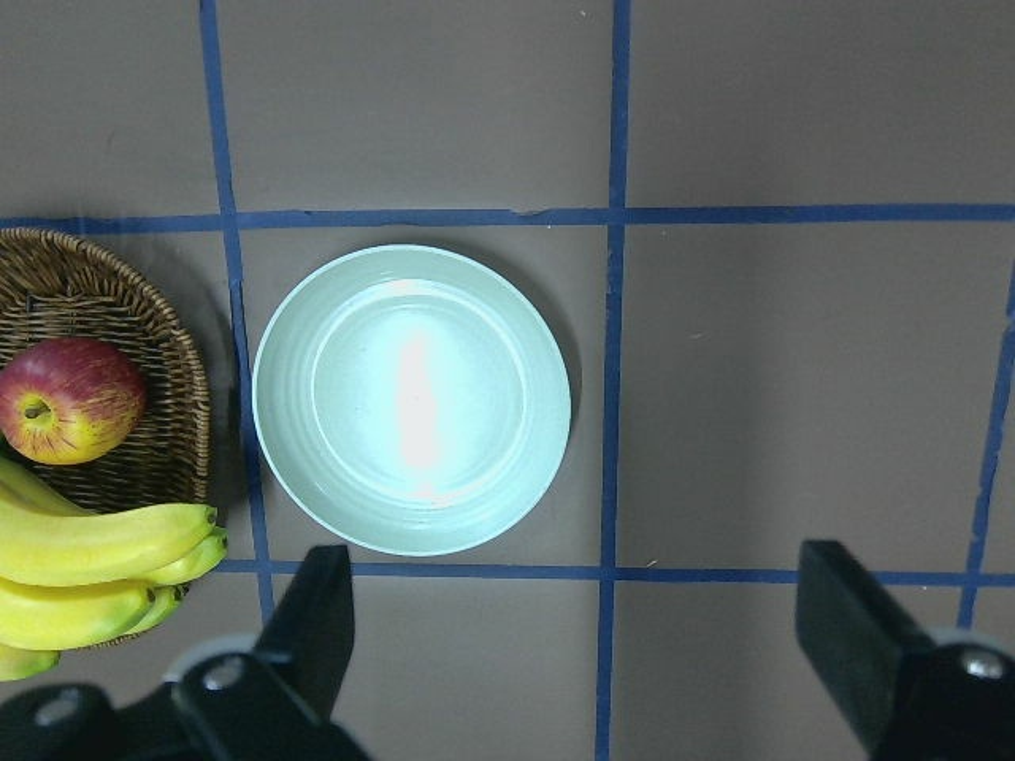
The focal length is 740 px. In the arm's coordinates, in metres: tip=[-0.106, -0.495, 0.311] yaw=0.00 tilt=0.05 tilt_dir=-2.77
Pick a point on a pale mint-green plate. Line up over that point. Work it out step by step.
Pale mint-green plate: pixel (413, 395)
Spot straight below the gripper: (571, 329)
Error right in the image ≈ -0.101 m
Error up in the image ≈ -0.041 m
Image right, in the arm's axes = (cos(yaw), sin(yaw)) = (cos(0.00), sin(0.00)) = (1.000, 0.000)
Image up, in the arm's axes = (-sin(yaw), cos(yaw)) = (0.000, 1.000)
Move = error right × image right + error up × image up = -0.101 × (1.000, 0.000) + (-0.041) × (0.000, 1.000) = (-0.101, -0.041) m
Target = tip + move = (-0.106, -0.495) + (-0.101, -0.041) = (-0.207, -0.536) m
Length of the move = √((-0.101)² + (-0.041)²) = 0.109 m
Lined up before moving (within 0.02 m)? 0.109 ≥ 0.02, so no
